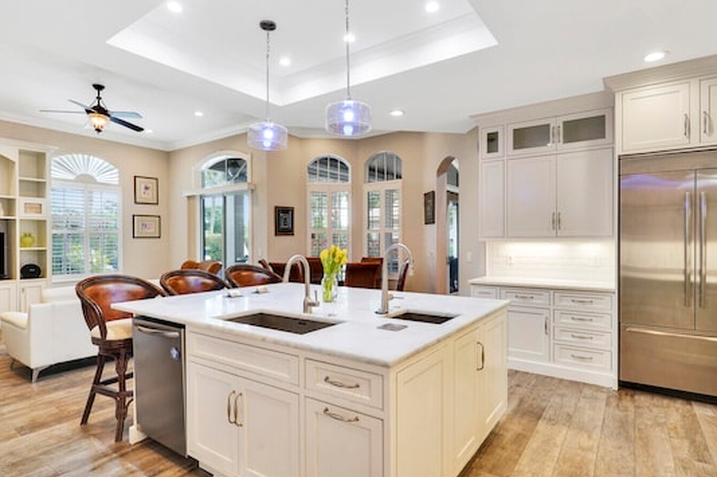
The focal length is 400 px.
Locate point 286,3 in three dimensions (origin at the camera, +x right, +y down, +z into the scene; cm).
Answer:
(-55, -180, 310)

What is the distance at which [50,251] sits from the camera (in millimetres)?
6492

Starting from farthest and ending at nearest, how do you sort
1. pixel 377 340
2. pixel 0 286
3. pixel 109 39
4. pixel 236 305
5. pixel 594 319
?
pixel 0 286 → pixel 594 319 → pixel 109 39 → pixel 236 305 → pixel 377 340

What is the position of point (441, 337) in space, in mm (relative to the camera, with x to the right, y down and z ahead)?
(378, 454, 1813)

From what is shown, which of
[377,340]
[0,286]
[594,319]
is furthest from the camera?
[0,286]

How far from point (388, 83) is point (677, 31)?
218cm

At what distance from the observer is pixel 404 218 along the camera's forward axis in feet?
23.2

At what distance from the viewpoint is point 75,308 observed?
4.02 m

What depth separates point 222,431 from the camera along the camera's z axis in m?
2.09

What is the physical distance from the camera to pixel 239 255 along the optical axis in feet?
23.9

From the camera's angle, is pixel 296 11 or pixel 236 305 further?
pixel 296 11

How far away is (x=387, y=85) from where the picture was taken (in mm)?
3834

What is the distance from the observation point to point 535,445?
8.47 feet

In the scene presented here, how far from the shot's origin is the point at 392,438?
1.50m

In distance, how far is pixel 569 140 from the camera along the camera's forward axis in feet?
13.2

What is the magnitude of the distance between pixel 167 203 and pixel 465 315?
25.2 ft

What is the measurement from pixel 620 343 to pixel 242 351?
337cm

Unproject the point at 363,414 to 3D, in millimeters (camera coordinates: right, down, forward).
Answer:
(20, 688, 1553)

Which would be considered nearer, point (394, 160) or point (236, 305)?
point (236, 305)

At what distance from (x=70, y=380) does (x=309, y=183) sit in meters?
4.69

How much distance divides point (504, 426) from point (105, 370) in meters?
3.85

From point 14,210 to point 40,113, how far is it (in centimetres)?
156

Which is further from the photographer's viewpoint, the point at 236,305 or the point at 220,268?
the point at 220,268
